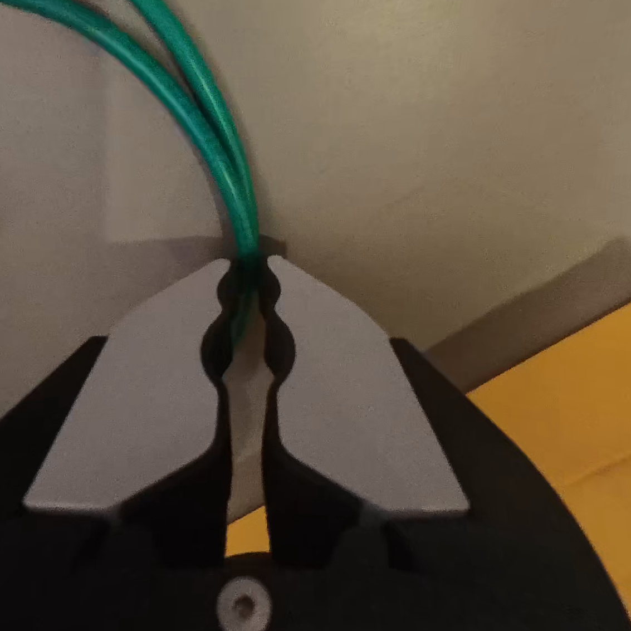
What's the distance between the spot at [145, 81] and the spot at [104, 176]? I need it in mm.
30 mm
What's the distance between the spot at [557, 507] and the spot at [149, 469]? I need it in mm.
59 mm
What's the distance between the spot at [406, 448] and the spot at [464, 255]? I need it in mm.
97 mm
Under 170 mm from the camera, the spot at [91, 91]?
yes
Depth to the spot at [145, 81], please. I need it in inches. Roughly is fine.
4 in
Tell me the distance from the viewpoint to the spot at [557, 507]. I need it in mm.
71 mm
